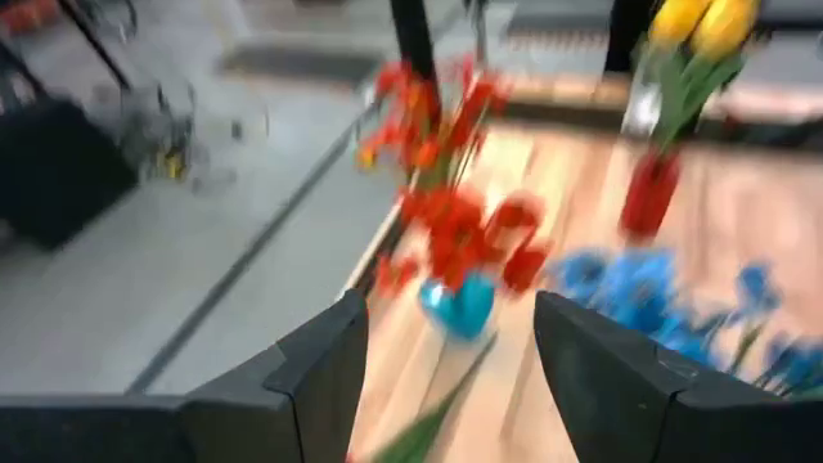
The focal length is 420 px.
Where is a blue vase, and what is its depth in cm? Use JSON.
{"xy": [458, 310], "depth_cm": 45.6}
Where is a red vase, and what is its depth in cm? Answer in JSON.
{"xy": [656, 175], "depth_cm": 51.1}
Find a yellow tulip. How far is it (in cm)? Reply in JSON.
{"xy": [666, 19], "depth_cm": 37.7}
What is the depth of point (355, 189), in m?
2.05
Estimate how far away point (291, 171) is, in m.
2.23
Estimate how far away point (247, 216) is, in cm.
206.1
